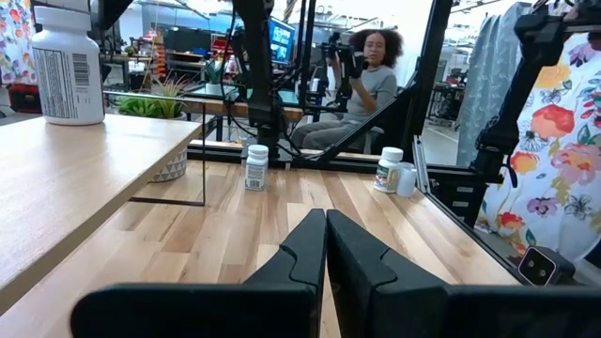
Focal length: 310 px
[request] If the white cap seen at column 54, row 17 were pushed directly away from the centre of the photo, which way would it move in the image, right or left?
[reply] left
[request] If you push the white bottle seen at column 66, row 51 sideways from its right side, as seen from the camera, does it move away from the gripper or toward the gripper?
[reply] away from the gripper
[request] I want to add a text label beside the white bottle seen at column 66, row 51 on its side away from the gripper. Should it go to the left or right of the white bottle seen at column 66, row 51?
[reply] left
